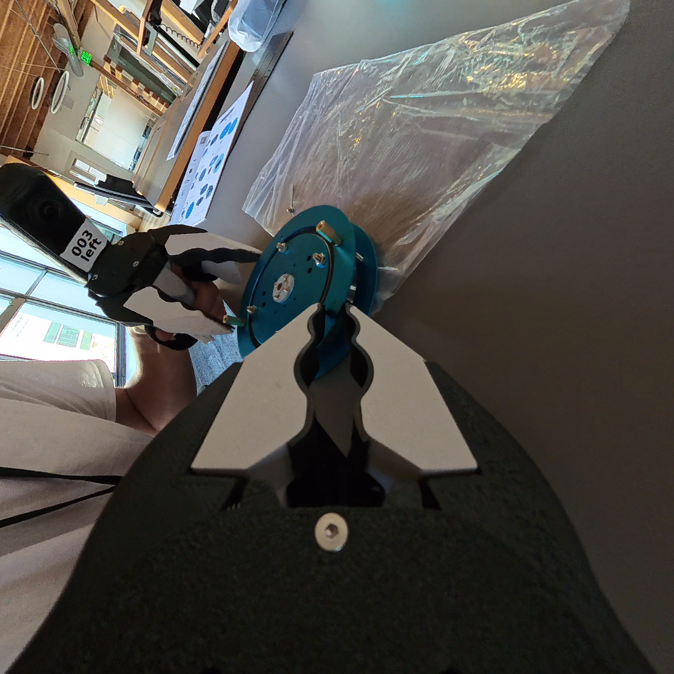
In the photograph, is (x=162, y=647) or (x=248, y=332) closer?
(x=162, y=647)

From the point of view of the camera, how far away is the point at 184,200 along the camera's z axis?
2.149 feet

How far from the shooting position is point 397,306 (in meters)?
0.153

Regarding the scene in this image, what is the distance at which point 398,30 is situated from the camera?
0.233 m

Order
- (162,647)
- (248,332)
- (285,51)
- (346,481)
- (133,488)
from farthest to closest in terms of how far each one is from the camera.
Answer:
(285,51) → (248,332) → (346,481) → (133,488) → (162,647)

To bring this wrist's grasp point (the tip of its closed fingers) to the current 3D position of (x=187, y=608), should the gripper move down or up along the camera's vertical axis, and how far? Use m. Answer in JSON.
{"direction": "down", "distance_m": 0.055}

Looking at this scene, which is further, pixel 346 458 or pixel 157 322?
pixel 157 322

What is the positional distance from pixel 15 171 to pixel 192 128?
1.031 meters

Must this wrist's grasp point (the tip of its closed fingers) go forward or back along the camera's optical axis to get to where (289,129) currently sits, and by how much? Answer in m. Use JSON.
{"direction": "forward", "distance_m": 0.184}

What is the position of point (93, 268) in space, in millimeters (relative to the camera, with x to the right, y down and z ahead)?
(-226, -64, 262)

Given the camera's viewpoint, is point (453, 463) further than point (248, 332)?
No

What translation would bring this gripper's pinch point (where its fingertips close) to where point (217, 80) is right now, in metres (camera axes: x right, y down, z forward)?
(-0.402, -0.850, 0.803)

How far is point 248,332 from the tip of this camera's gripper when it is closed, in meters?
0.082

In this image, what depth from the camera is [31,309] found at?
288.8 cm

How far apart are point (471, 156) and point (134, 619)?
0.649ft

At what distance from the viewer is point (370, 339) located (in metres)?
0.107

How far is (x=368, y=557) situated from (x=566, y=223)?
0.132m

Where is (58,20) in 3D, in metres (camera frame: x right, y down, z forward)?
(-4.869, -5.525, 4.937)

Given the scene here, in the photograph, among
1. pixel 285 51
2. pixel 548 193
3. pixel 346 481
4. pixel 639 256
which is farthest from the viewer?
pixel 285 51

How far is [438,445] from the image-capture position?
0.068 metres

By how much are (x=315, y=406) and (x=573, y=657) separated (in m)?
0.145

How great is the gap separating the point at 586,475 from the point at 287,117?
0.438 meters

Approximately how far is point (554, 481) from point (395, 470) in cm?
6.3

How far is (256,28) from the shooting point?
556mm

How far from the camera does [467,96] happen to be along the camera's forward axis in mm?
161

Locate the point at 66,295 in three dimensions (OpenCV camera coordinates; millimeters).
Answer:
(-3242, -494, 3390)

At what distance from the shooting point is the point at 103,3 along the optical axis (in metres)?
4.094
